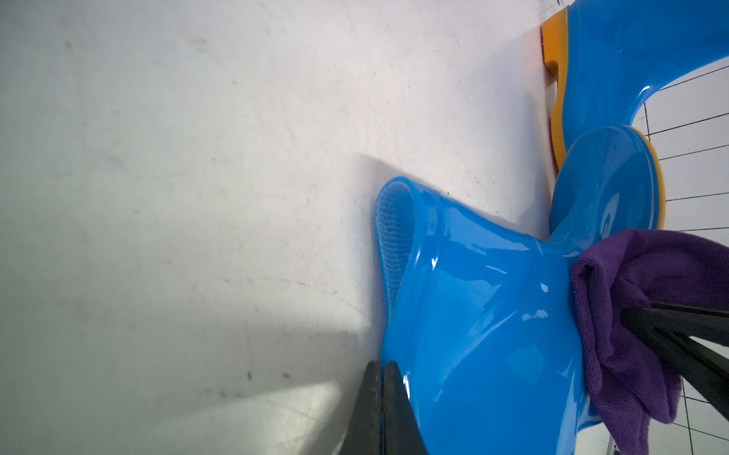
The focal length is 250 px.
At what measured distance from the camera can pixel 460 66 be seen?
0.555 ft

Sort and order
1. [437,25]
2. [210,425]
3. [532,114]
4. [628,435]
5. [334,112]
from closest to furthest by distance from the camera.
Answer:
[210,425] → [334,112] → [437,25] → [628,435] → [532,114]

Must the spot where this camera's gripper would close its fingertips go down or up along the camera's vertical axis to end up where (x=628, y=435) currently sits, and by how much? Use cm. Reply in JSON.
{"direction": "down", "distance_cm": 8.3}

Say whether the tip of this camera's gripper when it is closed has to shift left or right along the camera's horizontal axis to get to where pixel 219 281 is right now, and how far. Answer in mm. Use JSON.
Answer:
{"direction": "left", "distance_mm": 39}

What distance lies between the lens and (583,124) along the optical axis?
30.2 cm

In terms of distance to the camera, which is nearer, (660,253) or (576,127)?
(660,253)

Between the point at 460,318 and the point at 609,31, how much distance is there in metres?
0.381

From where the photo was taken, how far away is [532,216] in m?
0.248

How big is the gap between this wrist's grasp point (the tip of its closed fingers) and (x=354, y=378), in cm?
0.7

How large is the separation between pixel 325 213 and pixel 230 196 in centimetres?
3.0

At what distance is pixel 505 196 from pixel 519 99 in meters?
0.113

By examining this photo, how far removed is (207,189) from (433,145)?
0.110 meters

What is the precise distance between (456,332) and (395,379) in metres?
0.045

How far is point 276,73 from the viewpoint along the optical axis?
3.18 inches

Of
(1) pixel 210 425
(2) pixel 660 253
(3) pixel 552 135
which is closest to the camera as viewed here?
(1) pixel 210 425

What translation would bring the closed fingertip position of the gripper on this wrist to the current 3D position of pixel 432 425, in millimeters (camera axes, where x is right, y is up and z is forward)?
(24, -23, 6)

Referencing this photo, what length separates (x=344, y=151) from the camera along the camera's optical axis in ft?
0.317

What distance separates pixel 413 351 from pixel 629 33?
409mm

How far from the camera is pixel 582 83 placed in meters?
0.300

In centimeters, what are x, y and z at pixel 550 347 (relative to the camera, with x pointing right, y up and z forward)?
(11.0, -6.9, 15.7)

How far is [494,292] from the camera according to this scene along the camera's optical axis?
13.2 cm

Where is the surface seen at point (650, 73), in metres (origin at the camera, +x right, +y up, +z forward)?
(0.303, 0.157, 0.276)

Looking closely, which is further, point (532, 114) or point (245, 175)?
point (532, 114)

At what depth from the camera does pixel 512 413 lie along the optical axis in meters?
0.128

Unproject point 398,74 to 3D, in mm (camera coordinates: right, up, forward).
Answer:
(13, 69, 123)

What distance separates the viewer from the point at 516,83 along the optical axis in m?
0.249

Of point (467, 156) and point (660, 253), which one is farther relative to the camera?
point (660, 253)
